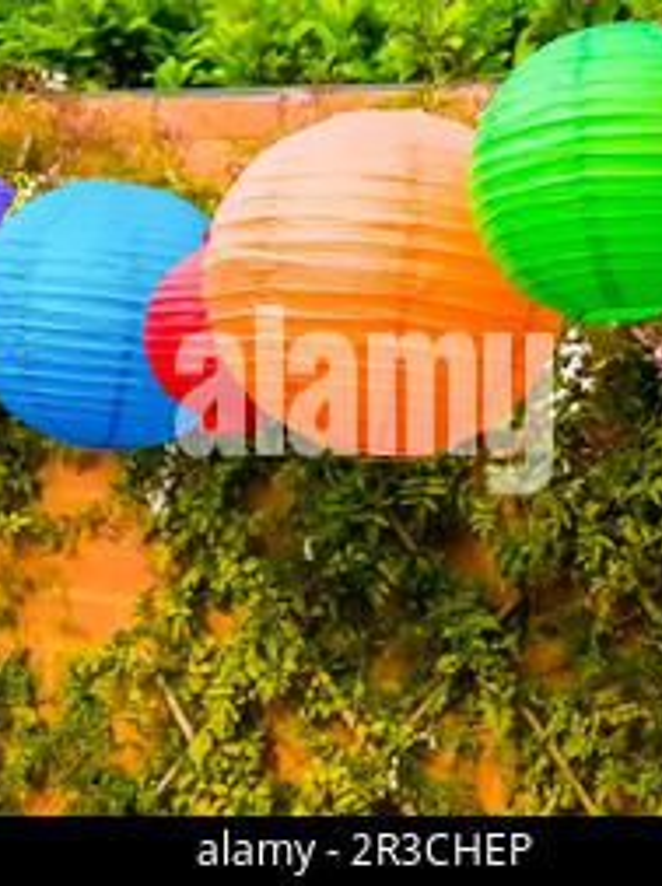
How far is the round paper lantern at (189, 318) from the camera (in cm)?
237.3
